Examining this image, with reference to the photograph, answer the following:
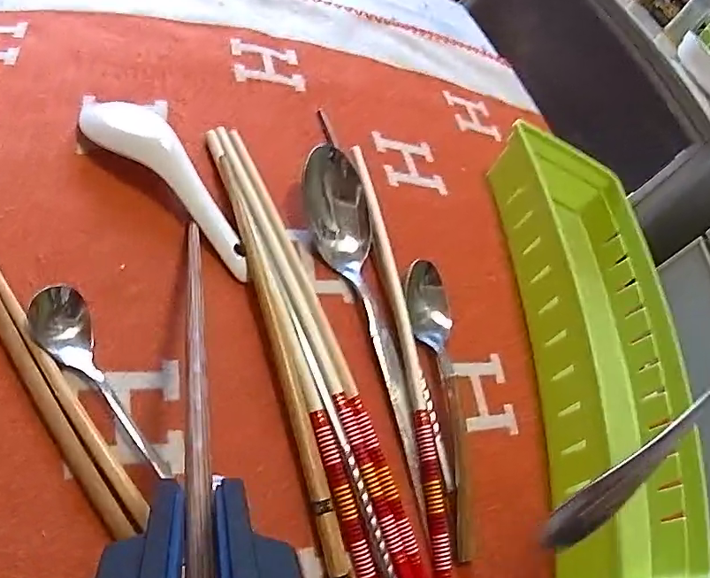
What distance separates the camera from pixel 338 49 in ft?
1.249

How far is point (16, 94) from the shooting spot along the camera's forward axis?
23.1 cm

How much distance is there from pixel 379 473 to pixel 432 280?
106 millimetres

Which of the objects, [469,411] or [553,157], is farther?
[553,157]

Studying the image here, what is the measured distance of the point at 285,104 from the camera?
1.037 ft

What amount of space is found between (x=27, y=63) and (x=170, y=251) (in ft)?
0.487

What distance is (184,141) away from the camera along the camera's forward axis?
0.865 ft

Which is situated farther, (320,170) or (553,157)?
(553,157)

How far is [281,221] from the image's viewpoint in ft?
0.844

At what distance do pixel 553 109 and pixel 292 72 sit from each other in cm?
69.0

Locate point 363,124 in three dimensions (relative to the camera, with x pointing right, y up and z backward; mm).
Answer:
(10, 105, -342)

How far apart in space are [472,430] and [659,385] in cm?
16.9

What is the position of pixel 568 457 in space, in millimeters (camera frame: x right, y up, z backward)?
(118, -83, -265)

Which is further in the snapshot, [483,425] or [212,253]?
[483,425]

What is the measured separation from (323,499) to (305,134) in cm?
20.4

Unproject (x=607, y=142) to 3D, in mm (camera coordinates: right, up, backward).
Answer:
(417, 235, -786)

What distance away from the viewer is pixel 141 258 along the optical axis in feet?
0.718

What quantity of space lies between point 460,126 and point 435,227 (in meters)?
0.123

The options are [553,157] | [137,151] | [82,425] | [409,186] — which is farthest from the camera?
[553,157]

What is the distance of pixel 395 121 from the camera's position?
0.361 metres

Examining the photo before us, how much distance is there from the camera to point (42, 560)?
0.143 m

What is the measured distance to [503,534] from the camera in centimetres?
24.2

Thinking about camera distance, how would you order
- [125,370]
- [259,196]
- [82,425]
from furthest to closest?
[259,196] → [125,370] → [82,425]
